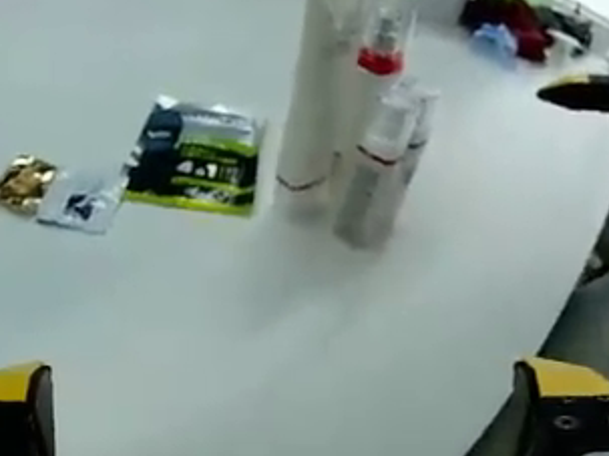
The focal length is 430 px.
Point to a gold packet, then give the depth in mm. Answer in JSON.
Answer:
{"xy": [17, 181], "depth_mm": 299}

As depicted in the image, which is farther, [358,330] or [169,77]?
[169,77]

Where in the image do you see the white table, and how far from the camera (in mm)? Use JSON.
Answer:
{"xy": [189, 338], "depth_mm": 245}

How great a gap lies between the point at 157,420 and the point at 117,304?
8.2 centimetres

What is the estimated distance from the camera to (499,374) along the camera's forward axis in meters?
0.26

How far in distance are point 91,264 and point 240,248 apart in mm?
107

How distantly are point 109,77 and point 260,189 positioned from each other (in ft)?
0.85

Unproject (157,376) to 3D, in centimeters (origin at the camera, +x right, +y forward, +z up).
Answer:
(-8.1, 22.2, -8.6)

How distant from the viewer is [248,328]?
0.26 metres

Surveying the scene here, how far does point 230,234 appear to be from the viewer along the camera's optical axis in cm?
31.3

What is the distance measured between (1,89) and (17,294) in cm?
31.6

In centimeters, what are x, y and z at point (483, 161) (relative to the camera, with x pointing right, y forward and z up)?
(21.4, 47.1, 7.5)

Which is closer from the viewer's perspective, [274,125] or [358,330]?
[358,330]

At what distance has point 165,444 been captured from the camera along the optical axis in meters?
0.19

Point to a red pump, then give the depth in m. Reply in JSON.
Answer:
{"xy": [372, 75], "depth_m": 0.289}

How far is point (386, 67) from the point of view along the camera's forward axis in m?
0.29

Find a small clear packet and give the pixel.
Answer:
[77, 205]

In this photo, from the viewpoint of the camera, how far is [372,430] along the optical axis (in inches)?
8.82

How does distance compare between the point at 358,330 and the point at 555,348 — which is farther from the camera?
the point at 555,348

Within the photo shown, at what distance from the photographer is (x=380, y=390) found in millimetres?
244

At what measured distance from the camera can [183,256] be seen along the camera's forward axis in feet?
0.95

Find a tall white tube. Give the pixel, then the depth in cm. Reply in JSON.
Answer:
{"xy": [306, 105], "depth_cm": 26.7}

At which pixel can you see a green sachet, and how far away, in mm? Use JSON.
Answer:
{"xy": [185, 157], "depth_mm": 363}
